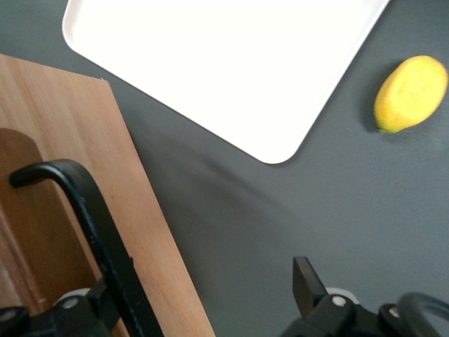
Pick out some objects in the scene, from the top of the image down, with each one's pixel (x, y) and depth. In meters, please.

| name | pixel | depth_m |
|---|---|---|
| white tray | [256, 75] | 0.348 |
| yellow lemon | [417, 88] | 0.277 |

